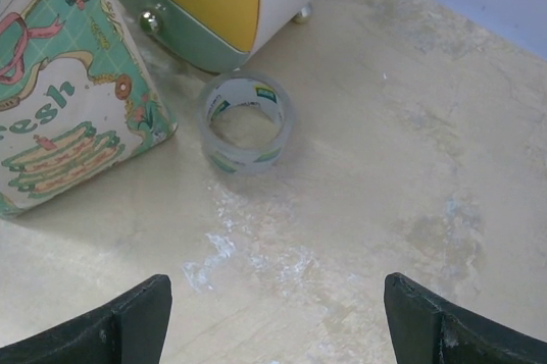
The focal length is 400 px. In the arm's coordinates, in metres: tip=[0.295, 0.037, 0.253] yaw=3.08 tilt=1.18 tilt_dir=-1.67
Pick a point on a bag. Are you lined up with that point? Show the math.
Bag: at (44, 102)
Spot straight below the gripper: (253, 328)
Error right in the picture ≈ -0.142 m
Error up in the picture ≈ 0.128 m
Picture right, in the arm's axes = (cos(yaw), sin(yaw)) = (cos(3.08), sin(3.08)) = (-0.998, 0.062)
Picture up, in the arm's axes = (-sin(yaw), cos(yaw)) = (-0.062, -0.998)
Move = error right × picture right + error up × picture up = -0.142 × (-0.998, 0.062) + 0.128 × (-0.062, -0.998) = (0.134, -0.137) m
Target = tip + move = (0.295, 0.037) + (0.134, -0.137) = (0.429, -0.100) m
Length of the move = √(0.134² + (-0.137)²) = 0.192 m
Lined up (within 0.02 m)? 0.192 ≥ 0.02, so no
